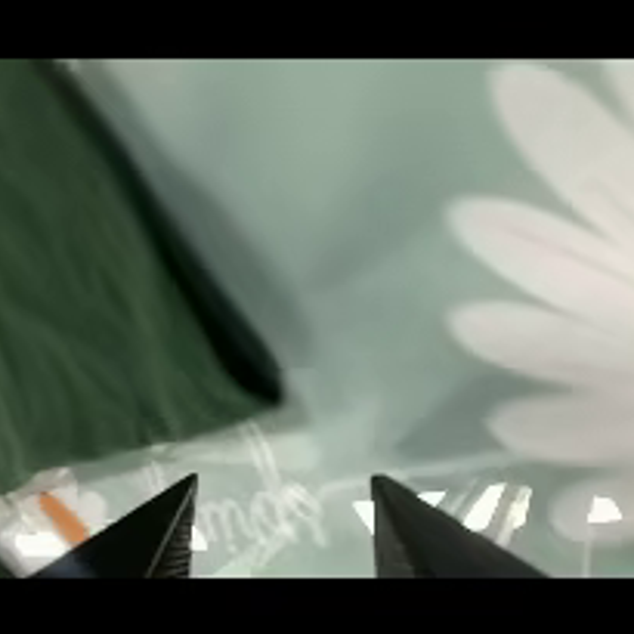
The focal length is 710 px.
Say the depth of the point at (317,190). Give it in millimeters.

143 mm

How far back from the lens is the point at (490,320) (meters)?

0.134 m

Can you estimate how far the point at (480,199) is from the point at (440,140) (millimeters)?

12 mm

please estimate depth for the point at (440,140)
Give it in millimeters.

123 mm

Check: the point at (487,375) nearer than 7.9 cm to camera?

no

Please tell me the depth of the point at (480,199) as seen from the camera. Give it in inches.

4.9 in

